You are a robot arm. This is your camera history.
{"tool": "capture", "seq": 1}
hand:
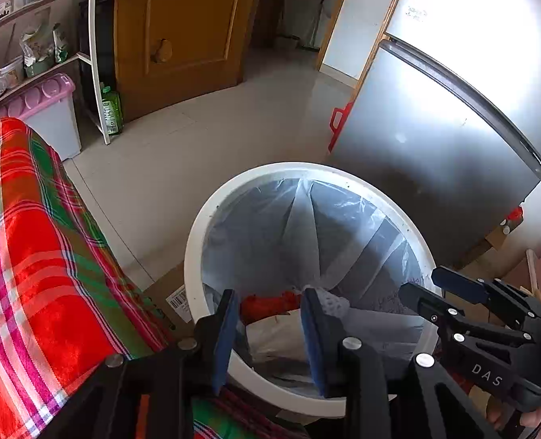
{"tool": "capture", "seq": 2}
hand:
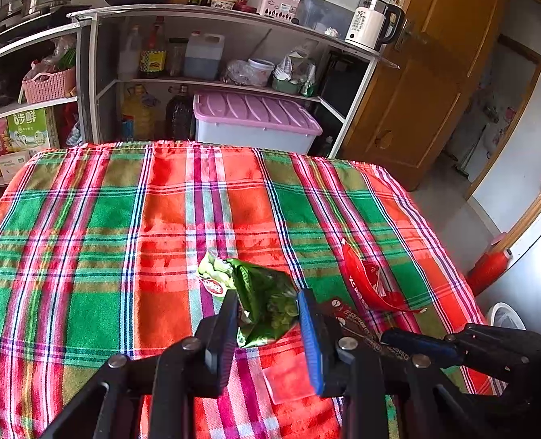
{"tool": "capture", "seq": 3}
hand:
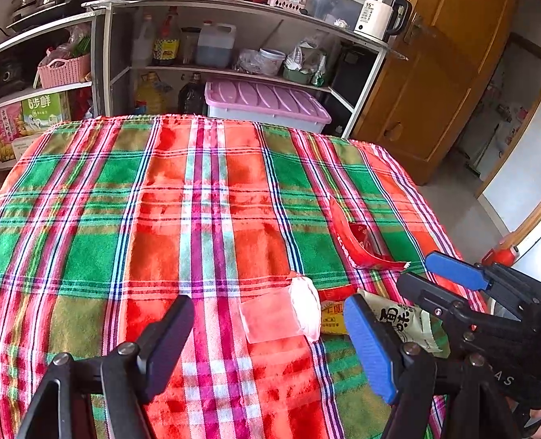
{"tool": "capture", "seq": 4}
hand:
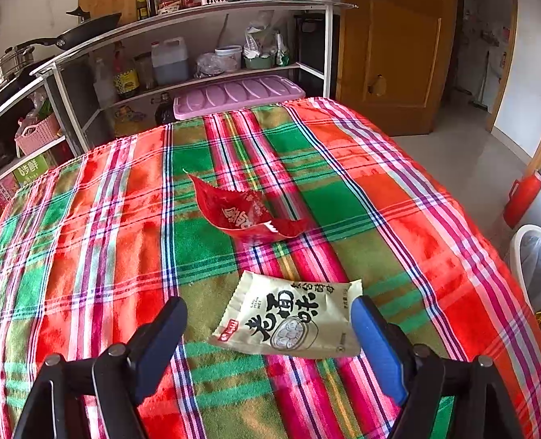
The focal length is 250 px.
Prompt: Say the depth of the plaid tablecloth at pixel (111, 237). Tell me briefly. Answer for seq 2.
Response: It's roughly 17.8 centimeters from the lens.

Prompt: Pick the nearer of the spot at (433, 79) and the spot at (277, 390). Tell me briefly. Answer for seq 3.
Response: I'd say the spot at (277, 390).

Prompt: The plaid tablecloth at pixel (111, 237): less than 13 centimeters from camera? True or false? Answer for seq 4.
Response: False

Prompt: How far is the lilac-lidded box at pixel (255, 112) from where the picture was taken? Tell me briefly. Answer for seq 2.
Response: 94.6 centimeters from the camera.

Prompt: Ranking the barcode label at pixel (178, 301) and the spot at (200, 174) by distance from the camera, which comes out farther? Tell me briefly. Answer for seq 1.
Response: The spot at (200, 174), I'd say.

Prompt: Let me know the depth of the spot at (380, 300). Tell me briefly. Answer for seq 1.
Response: Roughly 27.7 centimeters from the viewpoint.

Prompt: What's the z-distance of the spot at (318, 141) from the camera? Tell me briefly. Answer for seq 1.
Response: Estimated at 122.3 centimeters.

